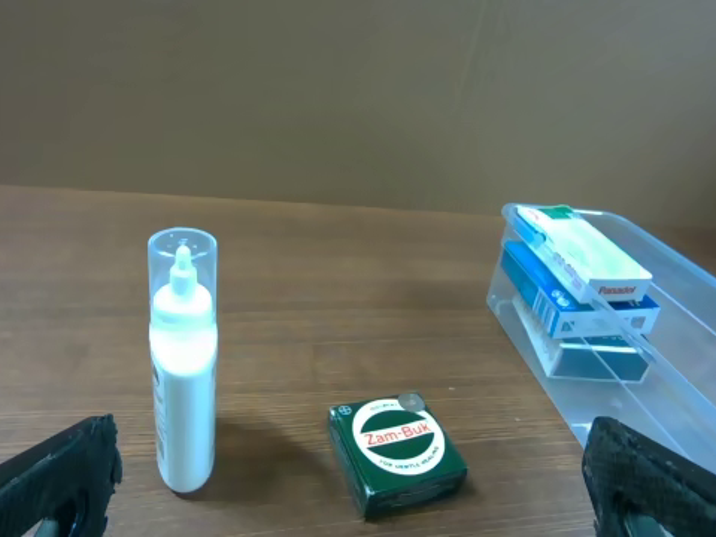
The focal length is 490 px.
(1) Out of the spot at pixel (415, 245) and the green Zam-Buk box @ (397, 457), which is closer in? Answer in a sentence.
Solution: The spot at pixel (415, 245) and the green Zam-Buk box @ (397, 457) differ in depth, and the closer of them is the green Zam-Buk box @ (397, 457).
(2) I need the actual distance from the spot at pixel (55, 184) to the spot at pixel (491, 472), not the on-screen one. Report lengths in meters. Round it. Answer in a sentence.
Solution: In the real scene, the spot at pixel (55, 184) and the spot at pixel (491, 472) are separated by 0.55 metres, point to point.
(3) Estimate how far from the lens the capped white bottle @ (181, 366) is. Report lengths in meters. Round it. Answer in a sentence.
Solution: The depth of the capped white bottle @ (181, 366) is 0.21 metres.
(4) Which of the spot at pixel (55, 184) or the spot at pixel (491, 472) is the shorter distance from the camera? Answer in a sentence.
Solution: Of the two, the spot at pixel (55, 184) and the spot at pixel (491, 472), the one nearest the camera is the spot at pixel (491, 472).
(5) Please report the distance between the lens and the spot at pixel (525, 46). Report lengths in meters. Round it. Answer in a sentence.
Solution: The spot at pixel (525, 46) appears at a camera distance of 0.58 metres.
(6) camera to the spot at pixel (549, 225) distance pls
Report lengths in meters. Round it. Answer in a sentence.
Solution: From where the picture was taken, the spot at pixel (549, 225) is about 0.41 metres away.
